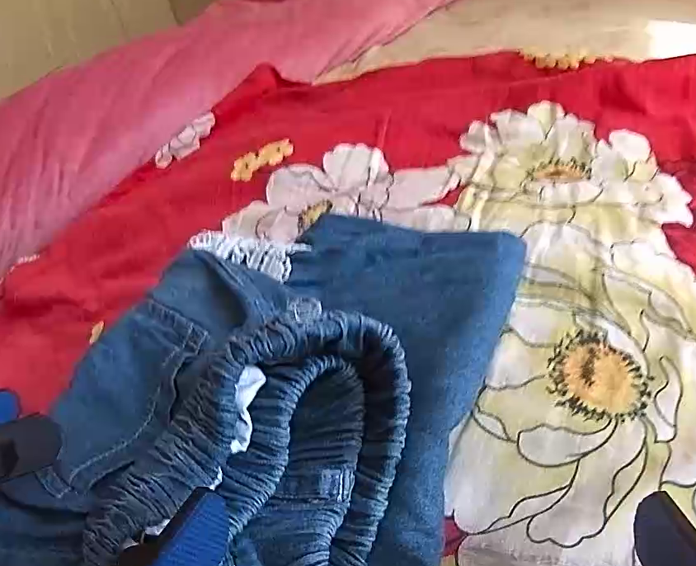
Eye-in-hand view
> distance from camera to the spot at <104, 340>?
0.23 m
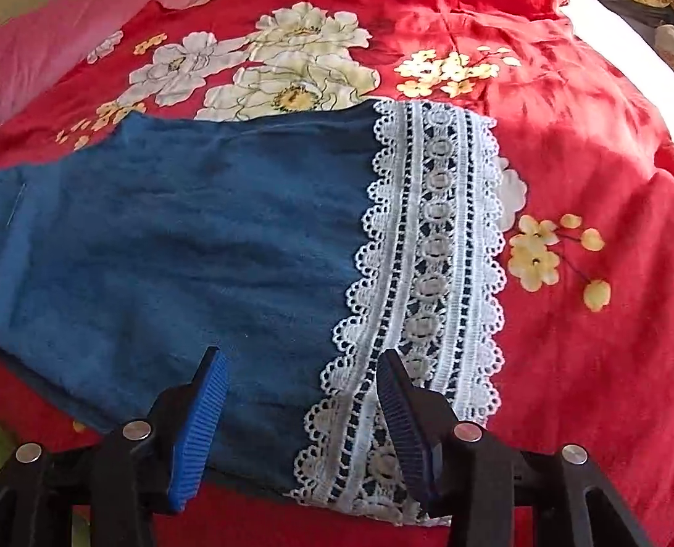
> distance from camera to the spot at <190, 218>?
0.21 m
